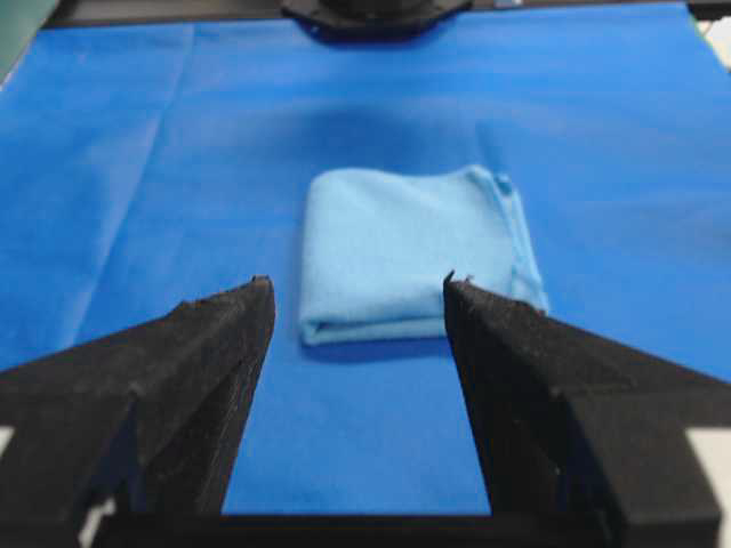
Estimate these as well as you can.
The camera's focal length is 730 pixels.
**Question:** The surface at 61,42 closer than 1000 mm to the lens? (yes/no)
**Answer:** Yes.

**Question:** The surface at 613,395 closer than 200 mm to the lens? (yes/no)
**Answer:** Yes.

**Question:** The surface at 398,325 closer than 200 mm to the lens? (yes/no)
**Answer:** No.

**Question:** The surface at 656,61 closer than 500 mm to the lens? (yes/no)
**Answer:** No.

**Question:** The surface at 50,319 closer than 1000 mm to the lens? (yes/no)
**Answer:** Yes.

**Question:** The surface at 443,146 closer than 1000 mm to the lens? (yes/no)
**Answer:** Yes.

